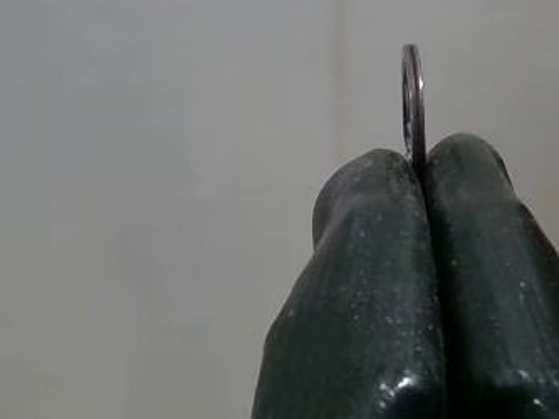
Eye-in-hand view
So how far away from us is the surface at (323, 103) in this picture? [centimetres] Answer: 59.6
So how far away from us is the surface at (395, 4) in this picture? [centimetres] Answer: 54.7
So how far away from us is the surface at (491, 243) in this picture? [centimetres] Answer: 6.8
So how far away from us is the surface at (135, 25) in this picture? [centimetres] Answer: 56.5
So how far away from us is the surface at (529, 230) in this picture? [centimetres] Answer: 7.1
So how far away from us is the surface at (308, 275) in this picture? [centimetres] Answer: 7.0
